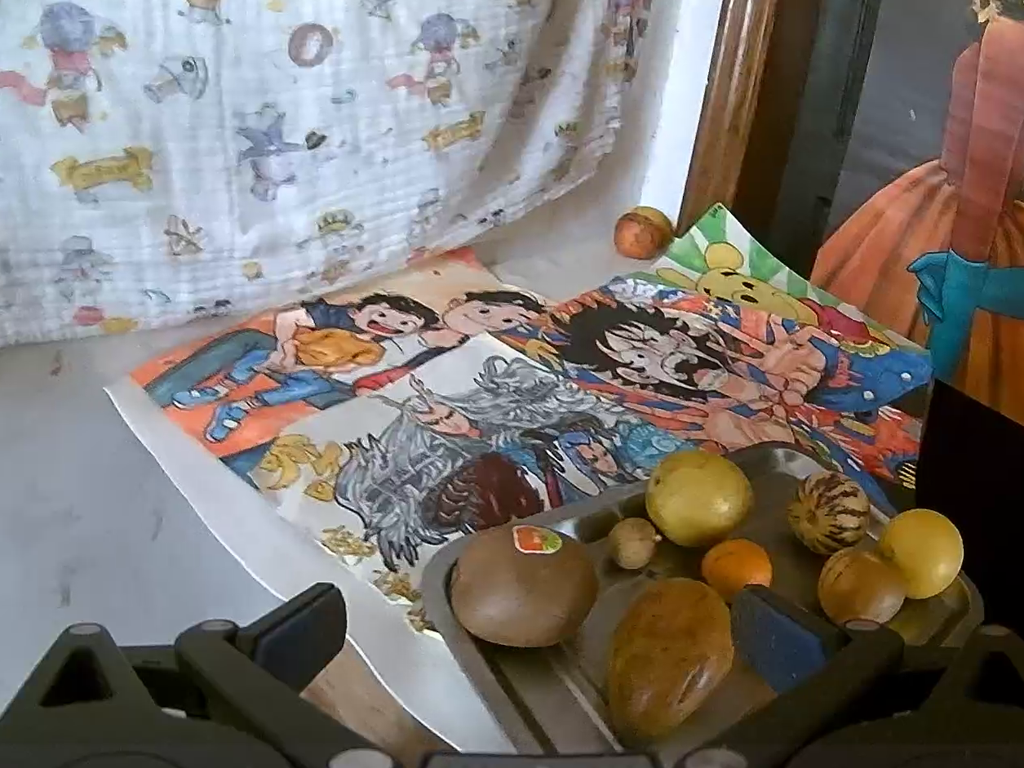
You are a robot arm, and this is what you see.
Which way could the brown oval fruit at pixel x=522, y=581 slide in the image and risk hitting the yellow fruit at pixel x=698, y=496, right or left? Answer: right
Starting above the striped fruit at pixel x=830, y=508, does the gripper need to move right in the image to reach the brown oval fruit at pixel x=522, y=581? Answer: no
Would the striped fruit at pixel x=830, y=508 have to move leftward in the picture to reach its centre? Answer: yes
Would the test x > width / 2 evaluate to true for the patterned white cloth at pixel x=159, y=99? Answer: no
